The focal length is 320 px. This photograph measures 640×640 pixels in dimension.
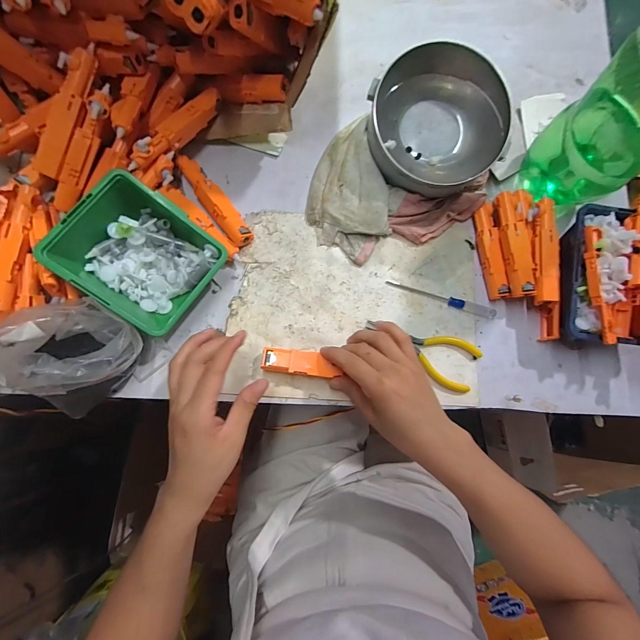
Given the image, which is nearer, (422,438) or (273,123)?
(422,438)

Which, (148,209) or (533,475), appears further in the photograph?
(533,475)

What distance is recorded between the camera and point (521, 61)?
421 millimetres

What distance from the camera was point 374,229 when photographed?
1.164 ft

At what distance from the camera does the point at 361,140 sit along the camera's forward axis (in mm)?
361

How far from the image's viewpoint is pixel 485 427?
0.872 m

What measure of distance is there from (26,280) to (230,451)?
251mm

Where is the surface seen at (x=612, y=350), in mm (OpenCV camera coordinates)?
(342, 36, 364)

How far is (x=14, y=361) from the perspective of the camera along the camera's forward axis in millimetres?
259

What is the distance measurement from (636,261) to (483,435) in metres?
0.722

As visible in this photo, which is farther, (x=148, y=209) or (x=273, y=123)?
(x=273, y=123)

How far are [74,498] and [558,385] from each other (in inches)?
43.34

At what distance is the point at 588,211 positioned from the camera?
32.3 cm

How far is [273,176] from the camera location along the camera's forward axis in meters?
0.381

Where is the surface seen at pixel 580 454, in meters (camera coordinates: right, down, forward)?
(0.795, 0.410, 0.948)

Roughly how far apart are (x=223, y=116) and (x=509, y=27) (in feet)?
1.341

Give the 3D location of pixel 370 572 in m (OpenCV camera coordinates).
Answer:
(0.052, 0.256, 0.317)

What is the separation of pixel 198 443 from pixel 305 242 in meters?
0.234

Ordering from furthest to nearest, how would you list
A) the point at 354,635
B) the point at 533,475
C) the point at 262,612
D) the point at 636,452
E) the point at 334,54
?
the point at 636,452, the point at 533,475, the point at 334,54, the point at 262,612, the point at 354,635

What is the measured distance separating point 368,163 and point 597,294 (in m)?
0.271

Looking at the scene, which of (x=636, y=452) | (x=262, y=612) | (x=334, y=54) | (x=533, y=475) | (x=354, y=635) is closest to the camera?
(x=354, y=635)

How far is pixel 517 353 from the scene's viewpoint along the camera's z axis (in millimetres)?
358

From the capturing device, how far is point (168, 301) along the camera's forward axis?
0.336 meters
